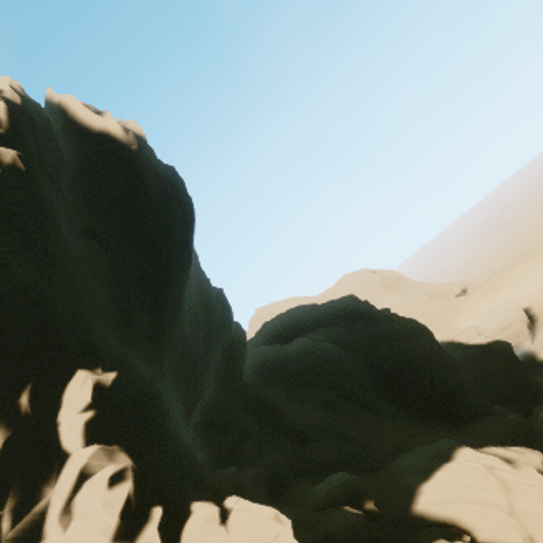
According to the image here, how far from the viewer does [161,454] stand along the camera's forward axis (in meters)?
17.2

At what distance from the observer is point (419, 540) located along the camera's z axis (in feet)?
58.5

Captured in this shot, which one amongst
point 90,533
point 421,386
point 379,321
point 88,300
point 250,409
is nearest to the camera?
point 90,533

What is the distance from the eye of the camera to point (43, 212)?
63.7ft

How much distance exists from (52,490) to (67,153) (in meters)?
14.6

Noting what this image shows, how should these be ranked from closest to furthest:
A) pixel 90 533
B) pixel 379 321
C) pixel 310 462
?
1. pixel 90 533
2. pixel 310 462
3. pixel 379 321

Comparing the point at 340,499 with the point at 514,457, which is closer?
the point at 340,499

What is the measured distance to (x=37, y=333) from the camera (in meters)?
15.9

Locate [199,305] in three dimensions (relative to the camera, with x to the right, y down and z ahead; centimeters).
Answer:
(-346, 196, 2824)

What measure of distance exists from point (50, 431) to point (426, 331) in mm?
39705

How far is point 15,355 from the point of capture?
614 inches

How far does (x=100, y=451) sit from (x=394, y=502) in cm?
1287

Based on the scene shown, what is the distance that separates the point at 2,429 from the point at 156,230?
32.4ft

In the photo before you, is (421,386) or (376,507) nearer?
(376,507)

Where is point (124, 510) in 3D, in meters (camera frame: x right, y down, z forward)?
(-4.02, 6.82, 15.11)

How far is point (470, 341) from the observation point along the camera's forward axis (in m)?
60.2

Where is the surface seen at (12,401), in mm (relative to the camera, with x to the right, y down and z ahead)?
(-6700, 3593, 15139)

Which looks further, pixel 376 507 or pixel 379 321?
pixel 379 321

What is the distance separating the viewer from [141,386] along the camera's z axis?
17.2 m

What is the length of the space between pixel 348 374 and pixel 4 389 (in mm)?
26889

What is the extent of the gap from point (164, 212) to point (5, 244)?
22.8 ft

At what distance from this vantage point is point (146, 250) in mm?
21871

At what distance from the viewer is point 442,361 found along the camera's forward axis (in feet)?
141
